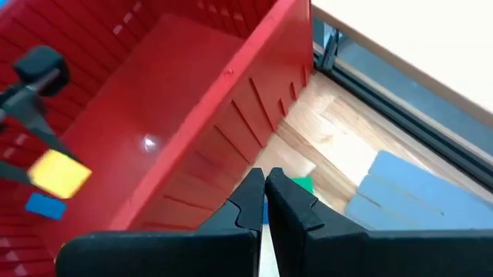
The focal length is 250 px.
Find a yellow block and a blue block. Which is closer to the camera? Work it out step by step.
Yellow block: pixel (59, 173), depth: about 25.9 cm
Blue block: pixel (45, 205), depth: about 46.2 cm
Depths: 25.9 < 46.2
Closer: yellow block
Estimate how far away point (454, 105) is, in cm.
33.8
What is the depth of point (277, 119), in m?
0.39
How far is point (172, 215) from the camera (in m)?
0.26
